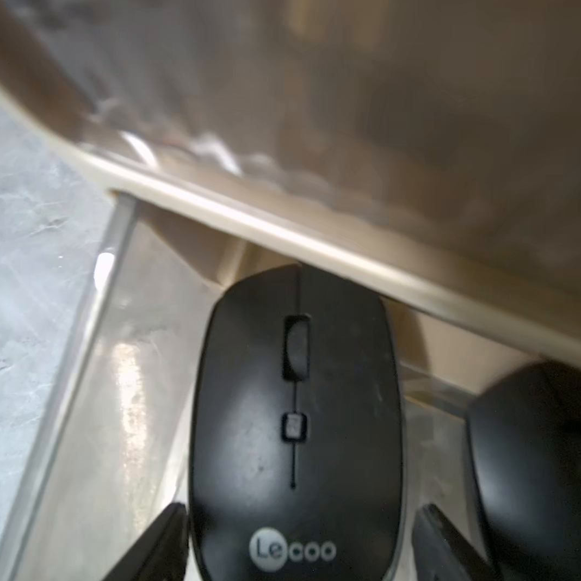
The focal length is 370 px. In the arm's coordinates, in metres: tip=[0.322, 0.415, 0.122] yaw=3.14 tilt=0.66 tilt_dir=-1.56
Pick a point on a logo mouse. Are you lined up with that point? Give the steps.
Logo mouse: at (297, 454)
Going straight down, the gripper lands at: (302, 524)
Error right in the picture ≈ -0.001 m
Error up in the picture ≈ 0.017 m
Picture right, in the arm's axes = (cos(yaw), sin(yaw)) = (cos(3.14), sin(3.14)) = (-1.000, 0.002)
Picture up, in the arm's axes = (-sin(yaw), cos(yaw)) = (-0.002, -1.000)
Move = error right × picture right + error up × picture up = -0.001 × (-1.000, 0.002) + 0.017 × (-0.002, -1.000) = (0.001, -0.017) m
Target = tip + move = (0.322, 0.415) + (0.001, -0.017) = (0.323, 0.398) m
Distance to move = √(0.001² + (-0.017)²) = 0.017 m
Lined up (within 0.02 m)? 0.017 < 0.02, so yes
